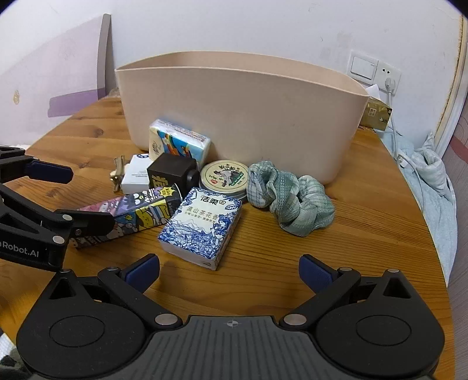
[request] Does the blue-patterned tissue pack need to move down or up in the image so that it reaches the beige plastic bin near (291, 114)?
[reply] up
[request] Which is it in the photo: is the beige plastic bin near (291, 114) to the left or to the right of the blue-patterned tissue pack?
[reply] right
[request] Does the blue-patterned tissue pack measure more than 2.2 centimeters in width? (Y/N)
[reply] Y
